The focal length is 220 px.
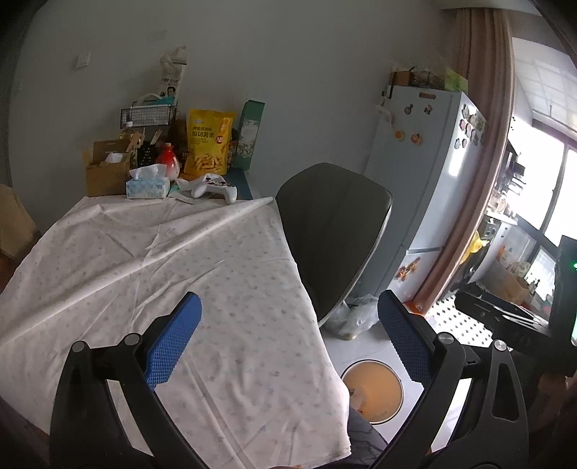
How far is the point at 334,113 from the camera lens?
3.580ft

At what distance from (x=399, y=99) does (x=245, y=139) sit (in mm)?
888

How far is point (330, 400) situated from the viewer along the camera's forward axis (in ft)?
0.771

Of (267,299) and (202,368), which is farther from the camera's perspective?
(267,299)

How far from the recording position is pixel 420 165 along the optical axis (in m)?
0.919

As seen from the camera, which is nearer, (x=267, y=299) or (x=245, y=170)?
(x=267, y=299)

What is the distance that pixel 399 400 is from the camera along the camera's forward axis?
1.616ft

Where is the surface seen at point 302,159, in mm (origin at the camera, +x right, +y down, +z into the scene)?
(78, -399, 1192)

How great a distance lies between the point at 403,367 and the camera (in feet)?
3.274

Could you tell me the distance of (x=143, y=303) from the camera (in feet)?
0.974

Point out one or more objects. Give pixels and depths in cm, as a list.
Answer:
- white game controller [216, 188]: 67.8 cm
- tissue box [148, 185]: 57.3 cm
- white tablecloth [144, 271]: 35.7 cm
- cardboard box [106, 169]: 51.6 cm
- yellow snack bag [209, 144]: 81.7 cm

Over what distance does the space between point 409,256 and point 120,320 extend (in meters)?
1.218

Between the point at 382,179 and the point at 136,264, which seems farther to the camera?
the point at 382,179

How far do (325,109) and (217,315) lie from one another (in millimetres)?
1136

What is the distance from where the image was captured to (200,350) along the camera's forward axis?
265 mm

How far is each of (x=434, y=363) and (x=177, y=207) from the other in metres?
0.667

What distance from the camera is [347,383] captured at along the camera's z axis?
0.685 metres

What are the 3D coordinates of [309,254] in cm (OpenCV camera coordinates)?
(8.4, 9.3, 88.9)
